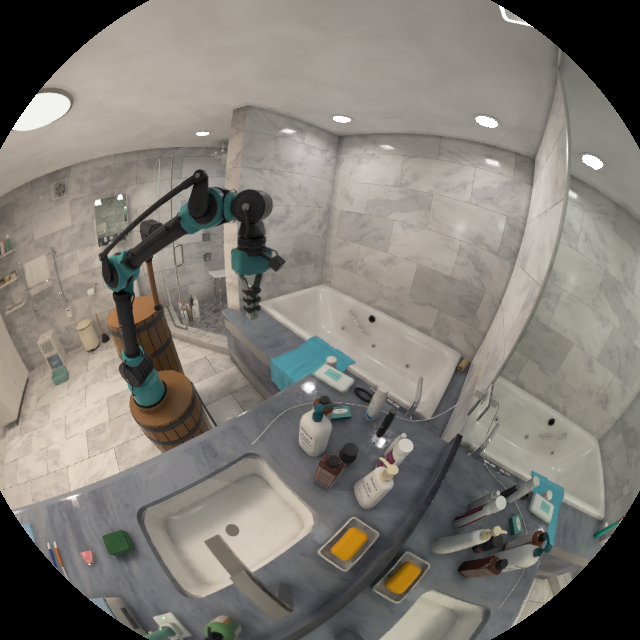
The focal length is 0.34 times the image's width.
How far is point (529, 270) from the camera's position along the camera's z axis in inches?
25.15

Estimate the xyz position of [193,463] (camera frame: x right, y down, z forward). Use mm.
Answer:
(-400, 454, 505)

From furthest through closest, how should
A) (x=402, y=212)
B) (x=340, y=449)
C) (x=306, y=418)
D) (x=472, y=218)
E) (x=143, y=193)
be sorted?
(x=143, y=193), (x=402, y=212), (x=472, y=218), (x=340, y=449), (x=306, y=418)

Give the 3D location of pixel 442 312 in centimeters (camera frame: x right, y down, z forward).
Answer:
(103.1, -6.3, 164.2)

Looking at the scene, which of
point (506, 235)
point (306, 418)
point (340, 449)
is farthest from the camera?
point (506, 235)

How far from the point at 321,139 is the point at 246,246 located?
1956 millimetres

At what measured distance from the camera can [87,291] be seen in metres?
1.61

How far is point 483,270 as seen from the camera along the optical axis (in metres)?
1.29

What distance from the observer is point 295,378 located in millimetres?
1264

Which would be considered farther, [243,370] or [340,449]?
[243,370]

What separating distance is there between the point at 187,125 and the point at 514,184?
2.69 metres

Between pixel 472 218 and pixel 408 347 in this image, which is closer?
pixel 472 218

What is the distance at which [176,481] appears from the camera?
0.43 meters

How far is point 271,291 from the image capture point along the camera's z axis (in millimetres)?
2043

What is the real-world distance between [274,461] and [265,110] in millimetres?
2123

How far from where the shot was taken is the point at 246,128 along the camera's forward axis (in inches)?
42.88

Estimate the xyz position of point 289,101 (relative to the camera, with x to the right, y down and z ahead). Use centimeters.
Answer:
(-21.2, -151.9, 96.5)

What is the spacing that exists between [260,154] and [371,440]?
6.255ft

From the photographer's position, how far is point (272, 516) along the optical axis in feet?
1.68

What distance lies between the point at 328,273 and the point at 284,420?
6.357ft

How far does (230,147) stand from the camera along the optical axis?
3.905 feet

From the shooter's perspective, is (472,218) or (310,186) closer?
(472,218)

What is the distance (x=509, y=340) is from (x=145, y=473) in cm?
138.8
